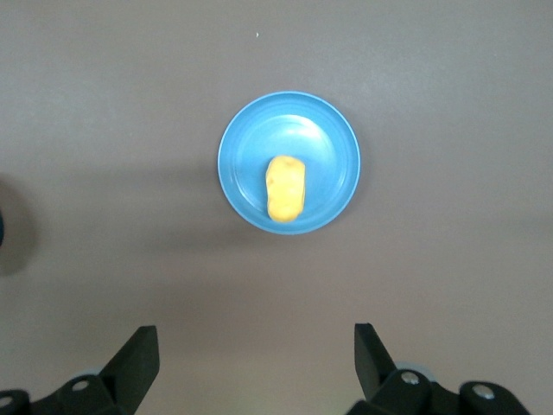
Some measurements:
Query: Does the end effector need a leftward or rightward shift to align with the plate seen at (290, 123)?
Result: Right.
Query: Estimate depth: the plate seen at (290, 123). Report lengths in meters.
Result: Roughly 0.467 meters.
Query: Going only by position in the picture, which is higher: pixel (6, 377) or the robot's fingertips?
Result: The robot's fingertips.
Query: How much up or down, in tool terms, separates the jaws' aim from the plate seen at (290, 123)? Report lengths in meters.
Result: 0.143 meters up.
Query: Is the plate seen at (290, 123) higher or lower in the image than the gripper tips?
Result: Higher.
